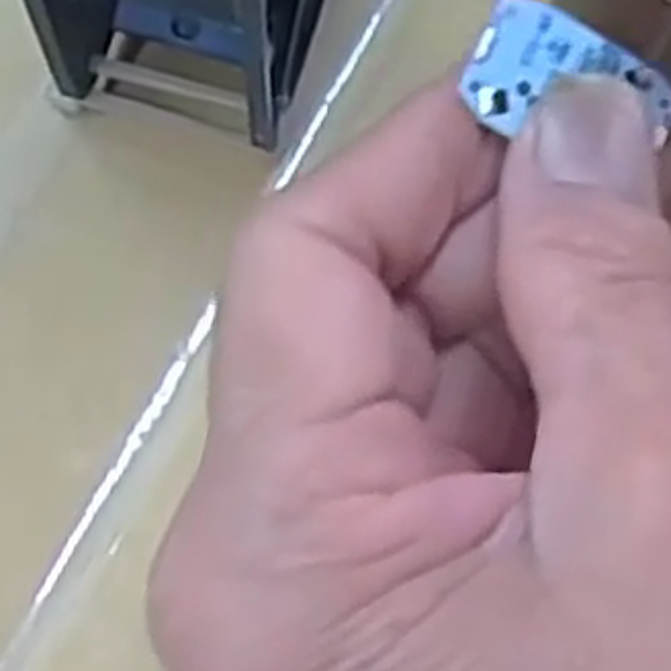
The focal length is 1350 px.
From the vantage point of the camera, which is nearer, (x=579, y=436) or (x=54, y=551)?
(x=579, y=436)

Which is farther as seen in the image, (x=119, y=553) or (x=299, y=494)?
(x=119, y=553)

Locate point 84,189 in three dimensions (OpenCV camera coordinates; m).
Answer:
(-0.044, -0.026, 0.246)

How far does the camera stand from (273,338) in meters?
0.16

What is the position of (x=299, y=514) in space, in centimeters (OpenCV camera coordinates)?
(-0.4, 1.9, 14.3)

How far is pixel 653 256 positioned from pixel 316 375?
42 mm

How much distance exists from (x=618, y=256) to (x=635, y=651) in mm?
48

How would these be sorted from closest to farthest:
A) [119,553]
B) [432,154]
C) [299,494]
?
[299,494] < [432,154] < [119,553]

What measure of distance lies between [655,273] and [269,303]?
0.05m

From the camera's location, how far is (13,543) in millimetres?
228

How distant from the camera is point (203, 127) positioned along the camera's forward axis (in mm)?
247

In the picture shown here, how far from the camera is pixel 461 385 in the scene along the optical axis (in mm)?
192

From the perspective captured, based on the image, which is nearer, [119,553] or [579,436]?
[579,436]

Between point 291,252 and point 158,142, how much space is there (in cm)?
9.1

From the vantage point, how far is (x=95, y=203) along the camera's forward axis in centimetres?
24.5

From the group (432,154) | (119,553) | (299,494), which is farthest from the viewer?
(119,553)

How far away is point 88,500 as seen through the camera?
23.0 centimetres

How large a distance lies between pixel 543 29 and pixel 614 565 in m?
0.08

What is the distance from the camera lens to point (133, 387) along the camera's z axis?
236mm

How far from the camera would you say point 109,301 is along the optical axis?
0.790ft

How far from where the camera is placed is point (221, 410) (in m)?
0.16

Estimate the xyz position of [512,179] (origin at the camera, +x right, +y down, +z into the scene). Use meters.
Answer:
(0.023, -0.020, 0.171)

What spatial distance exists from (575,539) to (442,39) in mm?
135
